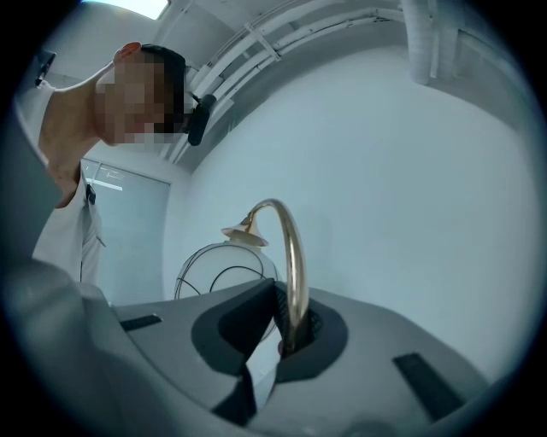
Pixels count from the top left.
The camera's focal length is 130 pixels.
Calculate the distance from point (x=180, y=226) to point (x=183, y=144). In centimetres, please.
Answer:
around 118 centimetres
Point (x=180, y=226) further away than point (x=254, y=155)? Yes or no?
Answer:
yes
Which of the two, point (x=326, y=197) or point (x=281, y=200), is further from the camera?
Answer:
point (x=281, y=200)
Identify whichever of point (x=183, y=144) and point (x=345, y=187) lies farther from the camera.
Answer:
point (x=183, y=144)
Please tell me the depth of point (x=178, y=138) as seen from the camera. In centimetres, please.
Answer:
around 138 centimetres
